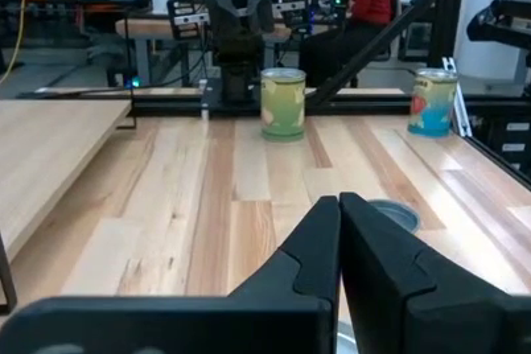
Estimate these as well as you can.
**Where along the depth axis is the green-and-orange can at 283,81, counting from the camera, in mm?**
620 millimetres

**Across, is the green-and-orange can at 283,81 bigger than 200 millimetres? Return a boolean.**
False

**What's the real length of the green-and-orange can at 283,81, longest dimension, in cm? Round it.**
11 centimetres

